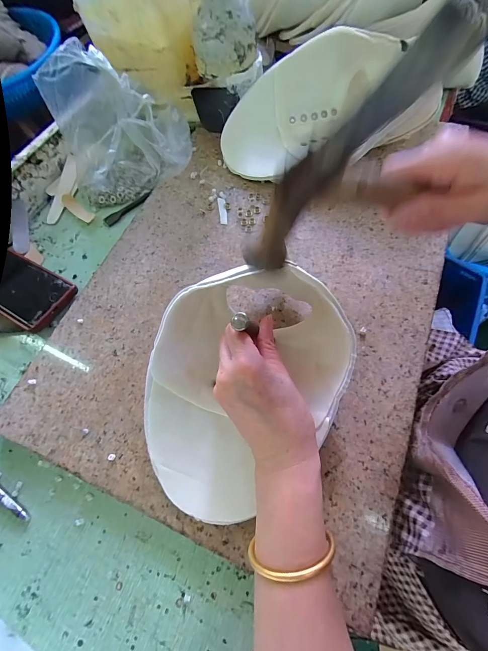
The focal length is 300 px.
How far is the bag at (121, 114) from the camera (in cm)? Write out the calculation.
Edges: (63, 43), (154, 188)
True size ≈ 23.7 cm
Size in pixels = √((154 - 63)² + (188 - 43)²) = 171 px
Distance from the camera = focal length × true size / size in pixels = 300 × 23.7 / 171 = 41.6 cm
